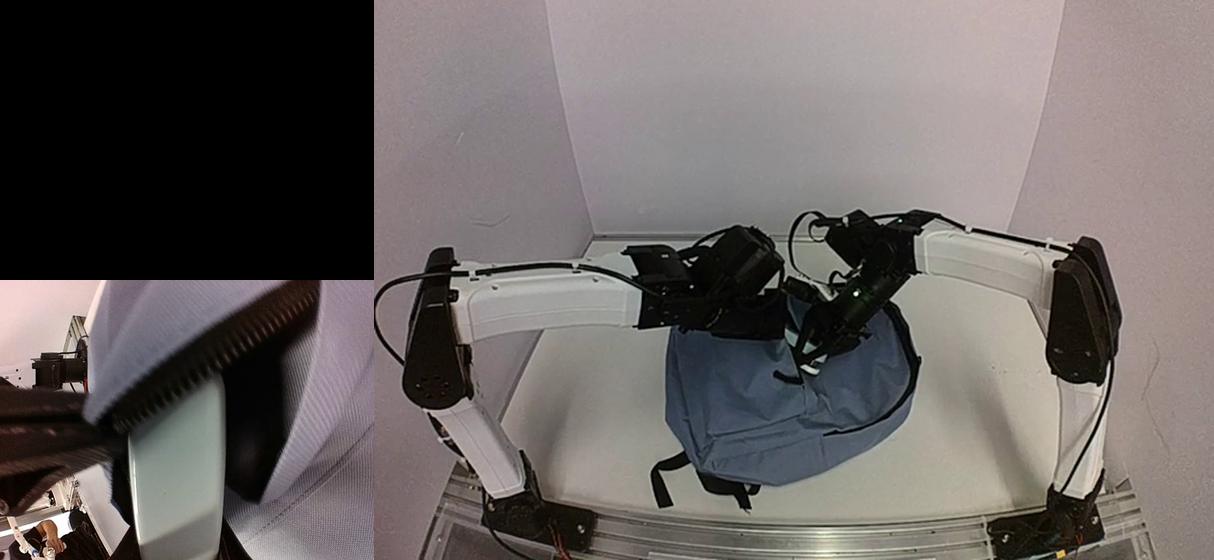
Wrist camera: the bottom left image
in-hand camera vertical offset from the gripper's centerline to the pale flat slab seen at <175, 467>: up 48 mm
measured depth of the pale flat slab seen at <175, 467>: 60 mm
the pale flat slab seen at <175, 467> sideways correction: left 4 mm
